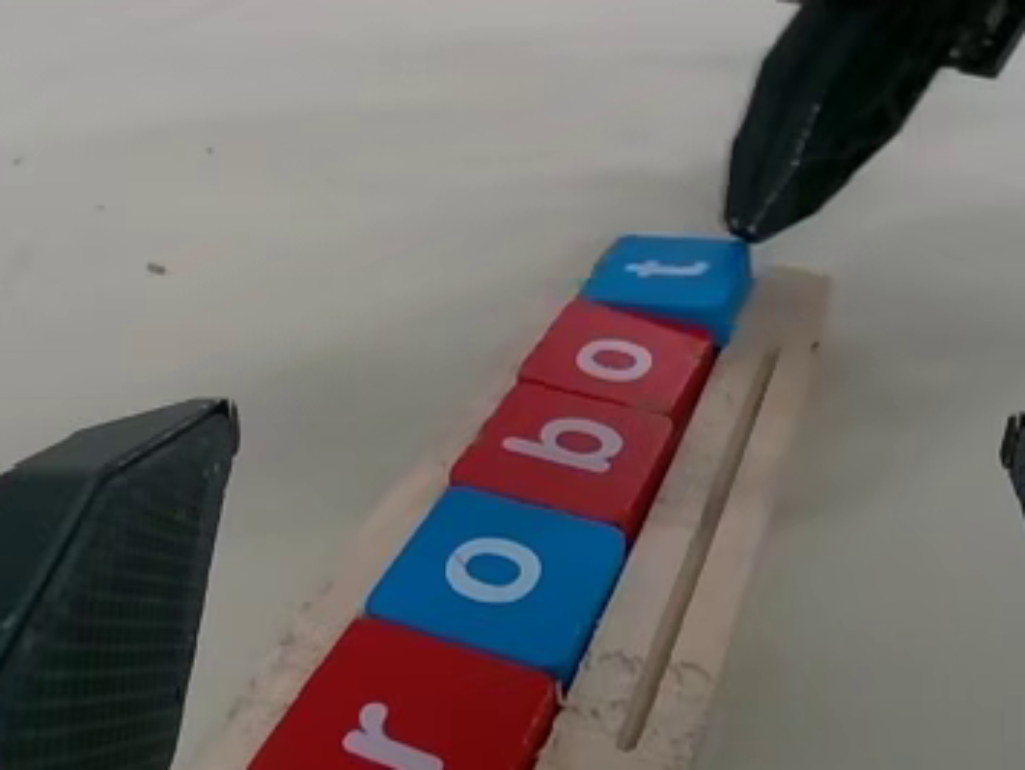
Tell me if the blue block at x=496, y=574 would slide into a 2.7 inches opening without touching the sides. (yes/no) Yes.
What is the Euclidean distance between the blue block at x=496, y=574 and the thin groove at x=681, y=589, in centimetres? 2.9 centimetres.
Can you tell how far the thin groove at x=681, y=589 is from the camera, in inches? 6.7 inches.
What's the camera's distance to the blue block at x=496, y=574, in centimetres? 16.1 centimetres.
